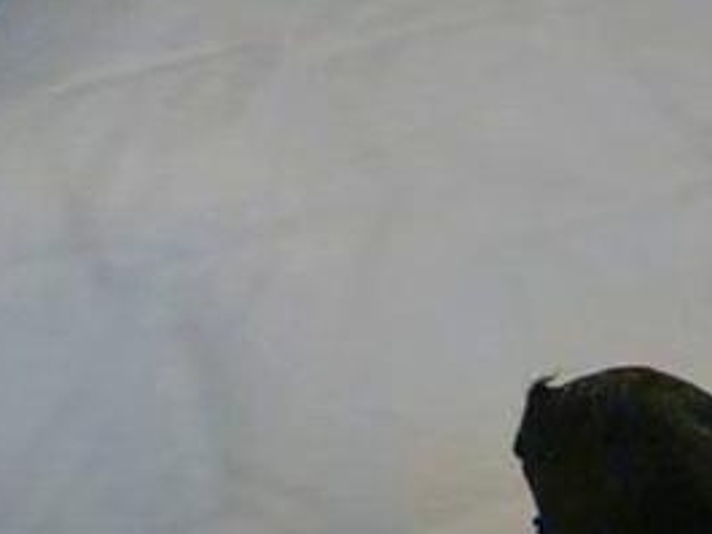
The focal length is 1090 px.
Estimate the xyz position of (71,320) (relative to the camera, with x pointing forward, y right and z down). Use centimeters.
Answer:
(34.3, -9.1, 1.7)

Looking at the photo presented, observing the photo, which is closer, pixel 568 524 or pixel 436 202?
pixel 568 524

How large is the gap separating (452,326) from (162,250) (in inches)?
3.85

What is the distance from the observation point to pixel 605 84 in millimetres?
437

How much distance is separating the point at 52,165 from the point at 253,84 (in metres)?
0.088

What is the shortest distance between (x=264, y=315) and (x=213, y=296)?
1.9 centimetres

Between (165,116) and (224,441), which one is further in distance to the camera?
(165,116)

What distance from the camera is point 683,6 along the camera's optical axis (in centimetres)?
48.4

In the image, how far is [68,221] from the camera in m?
0.372

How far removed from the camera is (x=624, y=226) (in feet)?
1.228

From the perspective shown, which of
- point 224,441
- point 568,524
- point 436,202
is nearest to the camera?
point 568,524

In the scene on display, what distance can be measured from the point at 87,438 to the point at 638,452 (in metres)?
0.255

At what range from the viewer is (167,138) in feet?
1.336

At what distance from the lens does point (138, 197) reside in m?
0.381

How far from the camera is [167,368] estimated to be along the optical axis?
0.330 m

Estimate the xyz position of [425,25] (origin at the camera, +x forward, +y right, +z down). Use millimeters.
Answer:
(471, 27, -99)

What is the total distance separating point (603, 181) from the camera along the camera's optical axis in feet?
1.288

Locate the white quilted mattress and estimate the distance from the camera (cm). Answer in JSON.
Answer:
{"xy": [425, 181], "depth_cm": 39.0}
